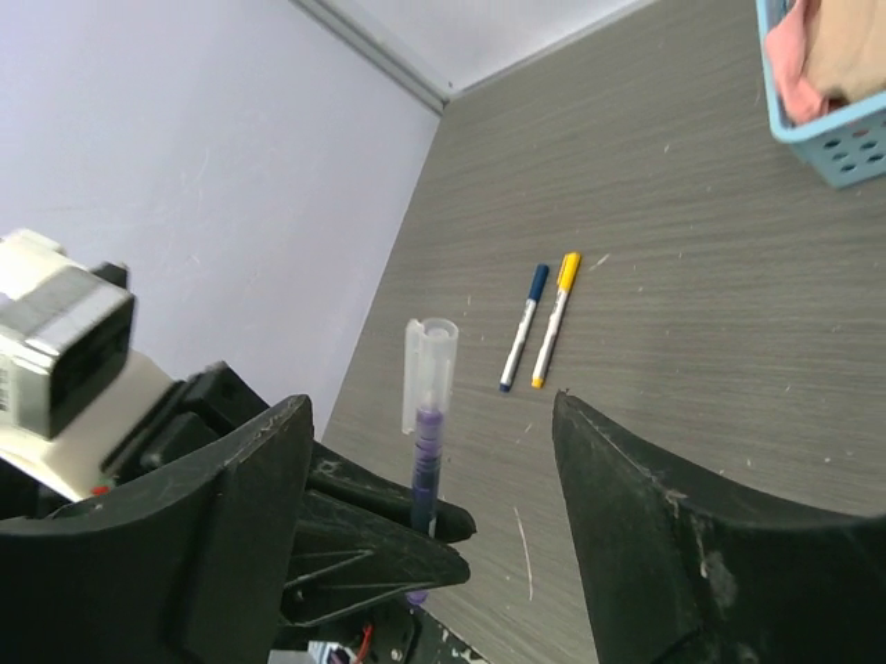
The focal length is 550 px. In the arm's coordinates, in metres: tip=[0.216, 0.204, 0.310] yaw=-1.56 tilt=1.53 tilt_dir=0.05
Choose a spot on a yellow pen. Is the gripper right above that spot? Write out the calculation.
Yellow pen: at (573, 259)
Where the gripper would land: (815, 577)
Offset right in the picture ≈ -0.097 m
Offset up in the picture ≈ 0.311 m
Picture right, in the arm's axes = (cos(yaw), sin(yaw)) = (cos(-1.56), sin(-1.56)) = (0.011, -1.000)
Picture up, in the arm's axes = (-sin(yaw), cos(yaw)) = (1.000, 0.011)
Move = offset right × picture right + offset up × picture up = -0.097 × (0.011, -1.000) + 0.311 × (1.000, 0.011) = (0.310, 0.100) m
Goal = tip + move = (0.216, 0.204) + (0.310, 0.100) = (0.526, 0.304) m
Length of the move = √(0.310² + 0.100²) = 0.326 m
Lined up (within 0.02 m)? 0.326 ≥ 0.02, so no
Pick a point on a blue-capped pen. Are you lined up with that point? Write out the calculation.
Blue-capped pen: at (543, 269)
Where the gripper would land: (815, 577)
Offset right in the picture ≈ -0.134 m
Offset up in the picture ≈ 0.325 m
Picture right, in the arm's axes = (cos(yaw), sin(yaw)) = (cos(-1.56), sin(-1.56)) = (0.011, -1.000)
Picture up, in the arm's axes = (-sin(yaw), cos(yaw)) = (1.000, 0.011)
Move = offset right × picture right + offset up × picture up = -0.134 × (0.011, -1.000) + 0.325 × (1.000, 0.011) = (0.324, 0.138) m
Goal = tip + move = (0.216, 0.204) + (0.324, 0.138) = (0.540, 0.342) m
Length of the move = √(0.324² + 0.138²) = 0.352 m
Lined up (within 0.02 m)? 0.352 ≥ 0.02, so no
